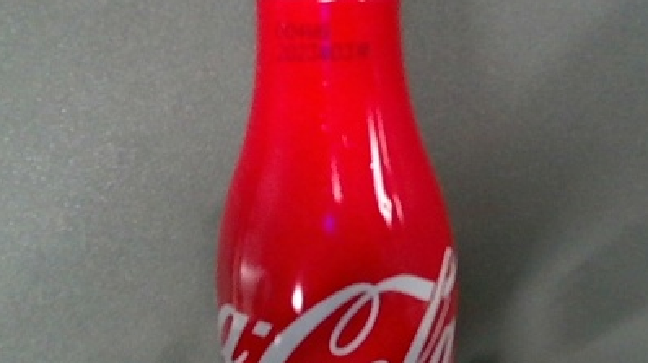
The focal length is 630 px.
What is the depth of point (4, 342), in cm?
17.0
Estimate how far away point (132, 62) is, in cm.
14.8
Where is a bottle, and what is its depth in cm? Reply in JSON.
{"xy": [334, 256], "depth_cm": 10.8}
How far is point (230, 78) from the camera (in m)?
0.148
